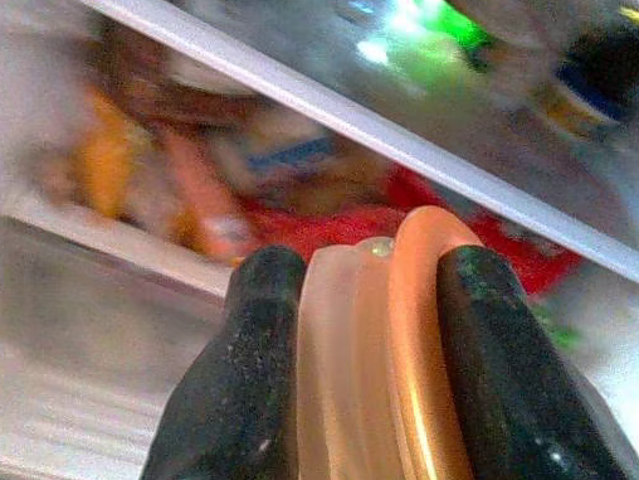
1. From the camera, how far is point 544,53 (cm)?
50.3 cm
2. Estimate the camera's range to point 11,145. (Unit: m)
0.411 m
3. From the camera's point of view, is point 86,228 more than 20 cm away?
Yes
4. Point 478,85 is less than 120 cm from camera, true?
Yes
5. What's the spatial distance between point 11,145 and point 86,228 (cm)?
9.9 cm
